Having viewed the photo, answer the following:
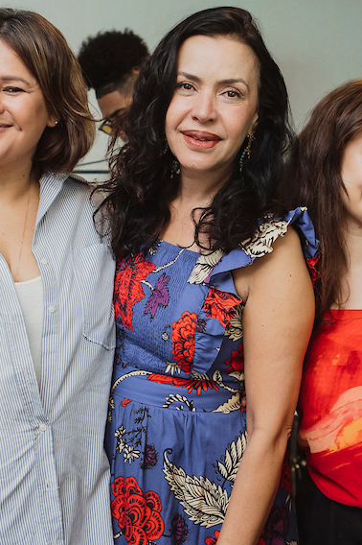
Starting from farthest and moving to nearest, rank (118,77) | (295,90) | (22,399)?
(295,90), (118,77), (22,399)

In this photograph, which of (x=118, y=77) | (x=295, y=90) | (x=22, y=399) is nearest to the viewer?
(x=22, y=399)

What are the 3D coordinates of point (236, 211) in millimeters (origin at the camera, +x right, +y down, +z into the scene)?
(93, -103, 1598)

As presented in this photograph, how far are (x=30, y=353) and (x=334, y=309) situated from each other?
55 centimetres

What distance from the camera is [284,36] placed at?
520 cm

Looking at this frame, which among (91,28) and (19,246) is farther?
(91,28)

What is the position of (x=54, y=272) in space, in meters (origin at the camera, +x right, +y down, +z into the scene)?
(-0.21, 0.00, 1.58)

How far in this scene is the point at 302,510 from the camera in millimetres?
1739

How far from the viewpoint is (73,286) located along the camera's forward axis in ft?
5.23

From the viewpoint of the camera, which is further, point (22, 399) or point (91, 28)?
point (91, 28)

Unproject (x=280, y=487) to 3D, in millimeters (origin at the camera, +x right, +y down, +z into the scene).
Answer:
(175, 379, 1676)

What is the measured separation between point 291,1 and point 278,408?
13.3 feet

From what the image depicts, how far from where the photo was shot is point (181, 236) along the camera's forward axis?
1.66 metres

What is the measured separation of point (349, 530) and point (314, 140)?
0.69 m

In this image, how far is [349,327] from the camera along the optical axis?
1.66 metres

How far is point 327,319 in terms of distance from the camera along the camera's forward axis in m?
1.68

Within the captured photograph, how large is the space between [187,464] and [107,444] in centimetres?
15

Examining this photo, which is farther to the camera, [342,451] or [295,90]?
[295,90]

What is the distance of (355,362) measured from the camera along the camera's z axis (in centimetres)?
163

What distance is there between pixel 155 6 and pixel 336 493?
3297 millimetres

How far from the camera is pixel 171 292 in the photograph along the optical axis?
5.22ft

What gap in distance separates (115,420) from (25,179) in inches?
17.6

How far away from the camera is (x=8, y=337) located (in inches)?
58.5
